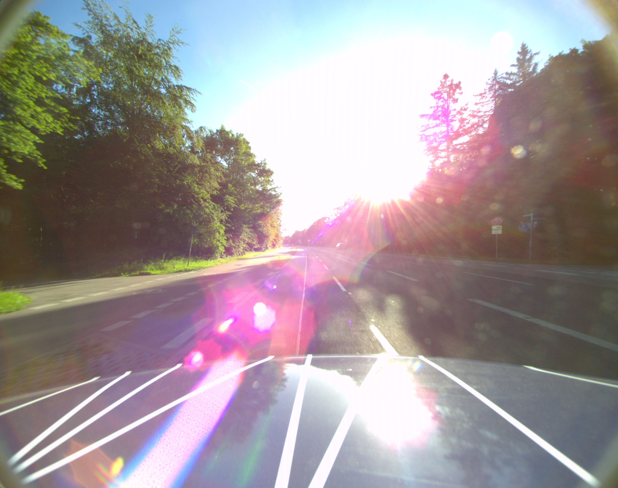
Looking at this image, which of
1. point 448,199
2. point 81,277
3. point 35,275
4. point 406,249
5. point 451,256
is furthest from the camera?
point 406,249

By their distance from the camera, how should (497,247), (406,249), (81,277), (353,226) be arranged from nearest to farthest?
(81,277) → (497,247) → (406,249) → (353,226)

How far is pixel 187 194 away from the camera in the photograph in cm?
1936

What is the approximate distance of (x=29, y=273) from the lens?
12999 millimetres

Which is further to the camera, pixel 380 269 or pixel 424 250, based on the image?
pixel 424 250

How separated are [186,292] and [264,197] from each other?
108ft

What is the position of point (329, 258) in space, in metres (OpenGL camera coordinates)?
(2.00, -1.29, -22.48)

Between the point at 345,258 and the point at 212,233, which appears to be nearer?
the point at 212,233

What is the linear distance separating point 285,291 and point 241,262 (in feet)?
44.1

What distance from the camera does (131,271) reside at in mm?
12763

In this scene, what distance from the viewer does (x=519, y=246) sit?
59.6 feet

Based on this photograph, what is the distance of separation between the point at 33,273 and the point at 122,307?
13590 mm

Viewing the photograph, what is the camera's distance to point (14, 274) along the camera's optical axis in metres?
12.6

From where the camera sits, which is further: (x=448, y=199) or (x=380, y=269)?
(x=448, y=199)

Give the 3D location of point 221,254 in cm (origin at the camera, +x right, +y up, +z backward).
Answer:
(-957, -86, -2334)

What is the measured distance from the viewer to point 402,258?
1944 cm

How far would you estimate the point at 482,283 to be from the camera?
8190 mm

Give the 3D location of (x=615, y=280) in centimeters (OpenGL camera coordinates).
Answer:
(1162, -131, -827)

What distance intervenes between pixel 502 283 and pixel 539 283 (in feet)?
4.13

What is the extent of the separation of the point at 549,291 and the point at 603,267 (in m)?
13.2

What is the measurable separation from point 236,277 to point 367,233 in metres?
45.7

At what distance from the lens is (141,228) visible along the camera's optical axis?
867 inches

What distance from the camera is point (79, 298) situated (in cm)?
704
